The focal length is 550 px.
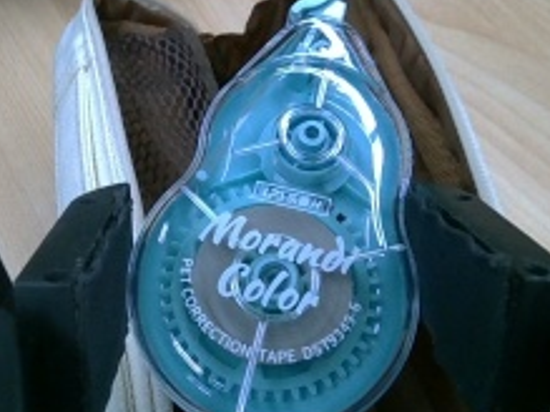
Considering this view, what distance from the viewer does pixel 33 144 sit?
25.3 centimetres

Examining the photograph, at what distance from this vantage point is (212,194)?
93 millimetres

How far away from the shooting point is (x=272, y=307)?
0.088 m

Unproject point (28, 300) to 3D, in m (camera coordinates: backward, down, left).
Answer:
(-0.065, 0.012, 0.030)

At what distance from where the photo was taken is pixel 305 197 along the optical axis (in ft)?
0.303

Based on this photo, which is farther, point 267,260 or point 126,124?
point 126,124

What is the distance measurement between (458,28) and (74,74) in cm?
20.3

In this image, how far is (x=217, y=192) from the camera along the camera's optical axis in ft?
0.304

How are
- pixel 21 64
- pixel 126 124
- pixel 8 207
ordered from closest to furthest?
pixel 126 124, pixel 8 207, pixel 21 64

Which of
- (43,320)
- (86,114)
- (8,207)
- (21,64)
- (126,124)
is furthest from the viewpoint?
(21,64)

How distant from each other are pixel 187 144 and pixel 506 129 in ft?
0.512

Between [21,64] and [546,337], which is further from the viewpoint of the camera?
[21,64]

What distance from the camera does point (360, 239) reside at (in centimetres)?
9.2

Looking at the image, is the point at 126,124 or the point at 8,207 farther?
the point at 8,207

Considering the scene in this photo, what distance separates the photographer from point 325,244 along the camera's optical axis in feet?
0.299

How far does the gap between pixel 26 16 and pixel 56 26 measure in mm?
21

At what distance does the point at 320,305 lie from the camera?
89 mm

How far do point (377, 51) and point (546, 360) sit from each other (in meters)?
0.099

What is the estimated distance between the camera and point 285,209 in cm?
9.1

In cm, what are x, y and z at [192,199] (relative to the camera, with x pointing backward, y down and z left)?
(-9.3, -0.1, 1.4)

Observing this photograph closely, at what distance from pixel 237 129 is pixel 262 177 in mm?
10

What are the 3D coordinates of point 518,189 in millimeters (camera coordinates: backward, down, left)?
(-241, -7, -102)
